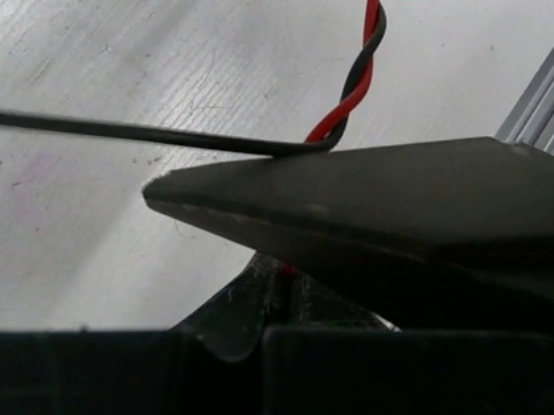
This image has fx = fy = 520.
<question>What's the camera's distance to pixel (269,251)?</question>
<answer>~0.088m</answer>
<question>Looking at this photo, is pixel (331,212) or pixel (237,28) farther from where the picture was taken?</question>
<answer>pixel (237,28)</answer>
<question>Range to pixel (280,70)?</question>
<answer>~0.236m</answer>
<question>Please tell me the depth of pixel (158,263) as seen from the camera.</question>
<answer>~0.233m</answer>
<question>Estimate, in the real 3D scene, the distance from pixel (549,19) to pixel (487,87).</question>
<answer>~0.066m</answer>
